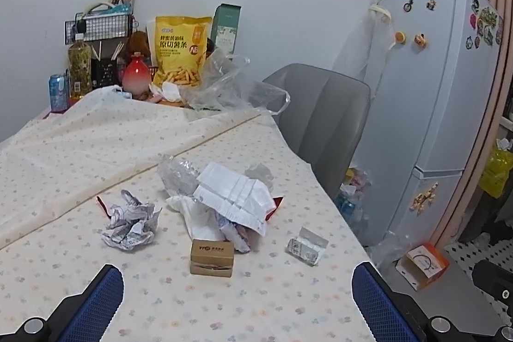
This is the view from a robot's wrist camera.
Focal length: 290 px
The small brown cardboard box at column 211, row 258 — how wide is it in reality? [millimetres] around 46 mm
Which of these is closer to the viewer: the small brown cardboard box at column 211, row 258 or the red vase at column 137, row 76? the small brown cardboard box
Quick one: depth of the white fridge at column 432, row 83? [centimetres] around 91.8 cm
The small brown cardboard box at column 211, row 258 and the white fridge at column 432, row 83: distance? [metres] around 1.164 m
